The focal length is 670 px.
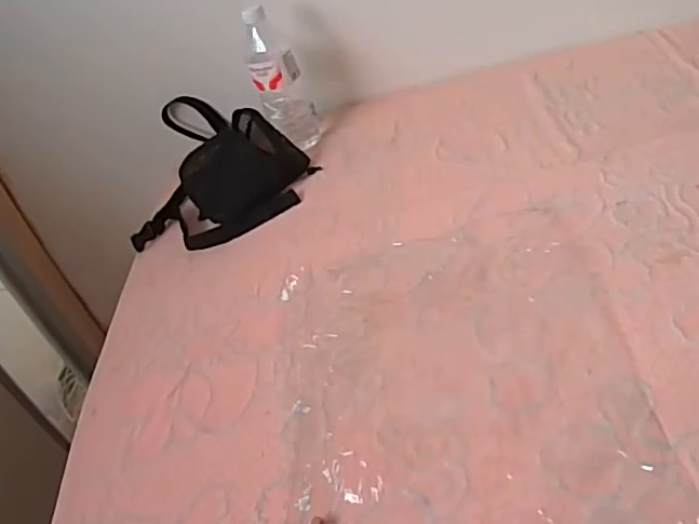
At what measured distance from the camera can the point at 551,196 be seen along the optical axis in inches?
27.66

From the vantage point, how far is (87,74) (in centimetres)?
163.4

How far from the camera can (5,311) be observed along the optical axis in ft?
5.18

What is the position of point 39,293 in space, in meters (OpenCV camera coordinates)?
(-0.614, 0.064, 1.209)

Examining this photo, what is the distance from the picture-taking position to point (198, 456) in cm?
58.6

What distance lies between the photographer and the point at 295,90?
93.5cm

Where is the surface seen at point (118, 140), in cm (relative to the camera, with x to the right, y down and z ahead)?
(-62.1, -31.5, 167.7)

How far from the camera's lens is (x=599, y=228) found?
639 mm

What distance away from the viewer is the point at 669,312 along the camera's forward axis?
1.742 feet

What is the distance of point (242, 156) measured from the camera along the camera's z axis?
939 mm

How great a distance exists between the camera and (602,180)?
697mm
